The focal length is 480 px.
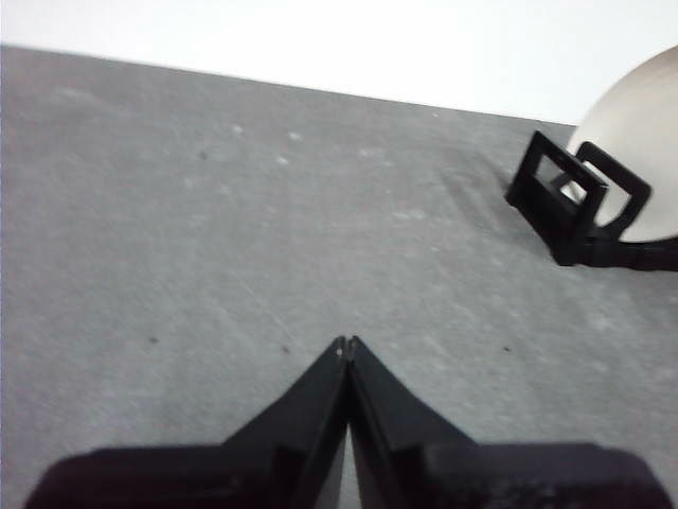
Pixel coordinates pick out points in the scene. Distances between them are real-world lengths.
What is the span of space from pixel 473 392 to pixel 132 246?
246 mm

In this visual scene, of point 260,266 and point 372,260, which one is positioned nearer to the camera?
point 260,266

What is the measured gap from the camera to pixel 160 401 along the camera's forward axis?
0.242m

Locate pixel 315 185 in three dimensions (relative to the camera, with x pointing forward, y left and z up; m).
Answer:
(0.467, 0.031, 0.069)

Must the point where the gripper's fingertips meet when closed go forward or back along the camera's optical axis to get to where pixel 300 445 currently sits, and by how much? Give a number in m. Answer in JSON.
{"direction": "back", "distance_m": 0.055}

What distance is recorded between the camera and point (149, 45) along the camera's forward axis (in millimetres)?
666

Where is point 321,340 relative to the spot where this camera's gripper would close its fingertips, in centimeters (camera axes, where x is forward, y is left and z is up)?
(16.4, 1.6, -2.6)

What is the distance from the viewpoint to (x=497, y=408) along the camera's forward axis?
0.280 metres

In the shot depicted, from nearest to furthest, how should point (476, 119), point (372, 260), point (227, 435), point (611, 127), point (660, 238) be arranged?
point (227, 435) → point (372, 260) → point (660, 238) → point (611, 127) → point (476, 119)

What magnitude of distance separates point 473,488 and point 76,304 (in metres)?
0.288

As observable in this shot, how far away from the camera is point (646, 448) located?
0.277 metres

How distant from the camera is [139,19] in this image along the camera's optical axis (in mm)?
645

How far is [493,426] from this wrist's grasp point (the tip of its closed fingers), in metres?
0.173

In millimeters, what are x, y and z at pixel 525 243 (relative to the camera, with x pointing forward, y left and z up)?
(449, -167, 11)

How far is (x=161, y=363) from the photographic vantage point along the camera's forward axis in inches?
10.29

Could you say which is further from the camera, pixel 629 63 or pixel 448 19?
pixel 629 63

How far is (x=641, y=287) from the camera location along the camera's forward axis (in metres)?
0.422

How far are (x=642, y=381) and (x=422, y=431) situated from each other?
0.308m

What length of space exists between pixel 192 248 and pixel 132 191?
0.091m

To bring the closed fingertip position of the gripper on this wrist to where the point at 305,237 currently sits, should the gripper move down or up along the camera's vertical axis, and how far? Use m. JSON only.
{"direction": "up", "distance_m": 0.042}

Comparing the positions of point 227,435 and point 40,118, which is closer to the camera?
point 227,435

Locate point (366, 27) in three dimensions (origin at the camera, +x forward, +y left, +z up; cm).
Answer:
(69.3, -2.8, 32.8)

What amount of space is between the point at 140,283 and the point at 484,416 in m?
0.225

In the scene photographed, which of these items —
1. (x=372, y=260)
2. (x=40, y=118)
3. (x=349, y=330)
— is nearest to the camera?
(x=349, y=330)

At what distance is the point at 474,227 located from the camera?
45.6 cm

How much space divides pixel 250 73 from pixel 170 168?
1.083 ft

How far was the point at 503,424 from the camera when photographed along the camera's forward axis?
0.271 meters
